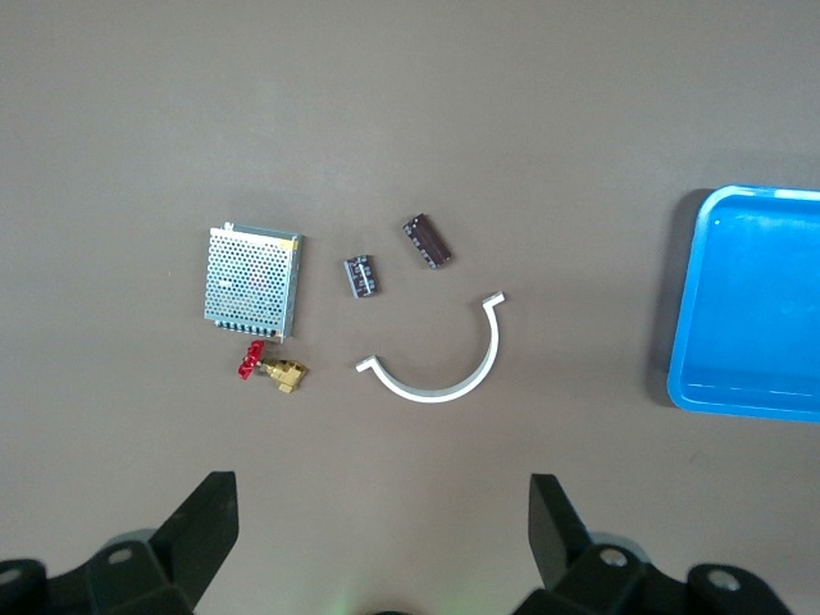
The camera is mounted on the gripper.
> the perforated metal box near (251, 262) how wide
10.5 centimeters
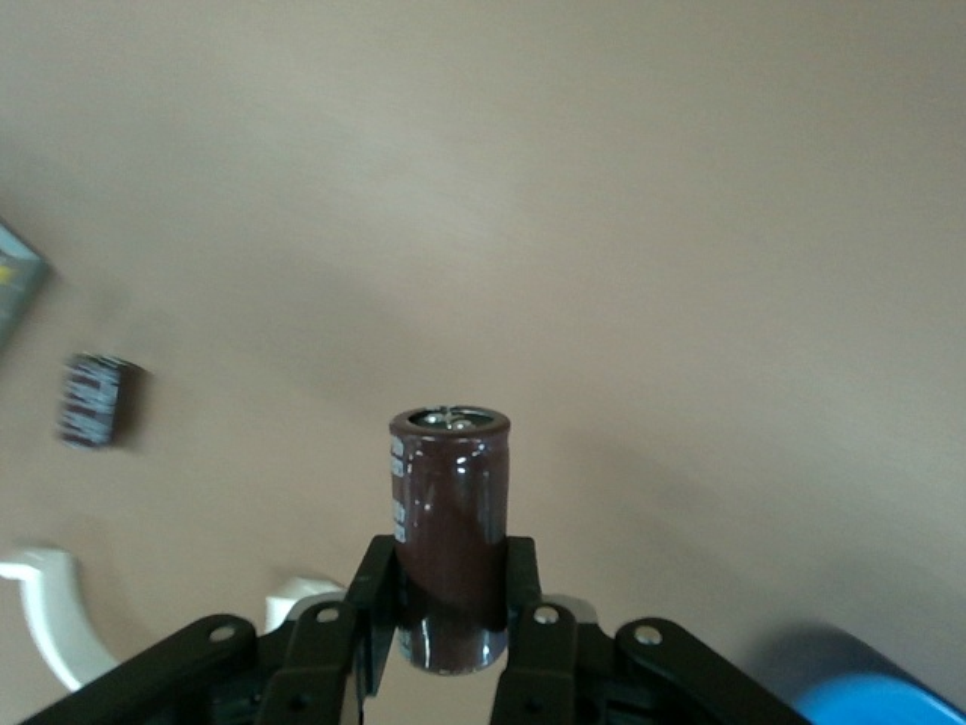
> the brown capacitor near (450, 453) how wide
2.6 centimeters
